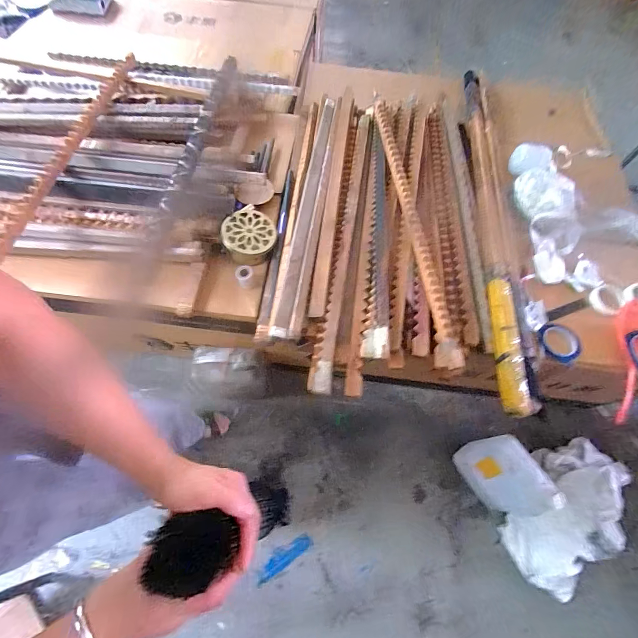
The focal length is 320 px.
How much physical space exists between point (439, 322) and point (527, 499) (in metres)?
0.575

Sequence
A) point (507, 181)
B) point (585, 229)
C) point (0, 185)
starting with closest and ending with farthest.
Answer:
point (0, 185) → point (585, 229) → point (507, 181)

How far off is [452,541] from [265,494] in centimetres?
62.3

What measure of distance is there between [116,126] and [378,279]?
974 millimetres

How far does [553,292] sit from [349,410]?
2.393 feet

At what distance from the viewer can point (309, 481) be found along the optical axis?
105.5 centimetres

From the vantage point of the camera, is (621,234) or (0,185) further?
(621,234)

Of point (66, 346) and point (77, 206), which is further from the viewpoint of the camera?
point (77, 206)

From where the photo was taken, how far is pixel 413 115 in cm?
107.5

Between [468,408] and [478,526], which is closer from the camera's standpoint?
[478,526]

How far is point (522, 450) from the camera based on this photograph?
89.9cm

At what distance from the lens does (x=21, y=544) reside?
447 millimetres

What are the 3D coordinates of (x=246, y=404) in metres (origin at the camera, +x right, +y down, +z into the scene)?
(-0.260, 0.305, 1.143)

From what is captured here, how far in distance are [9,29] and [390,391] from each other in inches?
96.98

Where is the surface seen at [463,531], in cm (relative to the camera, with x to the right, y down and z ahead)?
(45.0, 65.8, 99.1)

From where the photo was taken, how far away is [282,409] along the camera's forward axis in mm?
1148

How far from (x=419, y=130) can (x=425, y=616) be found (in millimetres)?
1483

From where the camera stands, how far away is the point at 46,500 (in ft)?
1.587

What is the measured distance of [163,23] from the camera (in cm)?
152.4

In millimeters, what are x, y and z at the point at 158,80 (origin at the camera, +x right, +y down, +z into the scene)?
(-572, -851, 1139)

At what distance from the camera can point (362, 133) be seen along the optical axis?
3.457ft

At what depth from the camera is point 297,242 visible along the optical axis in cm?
86.2

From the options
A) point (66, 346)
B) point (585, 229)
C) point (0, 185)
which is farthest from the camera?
point (585, 229)
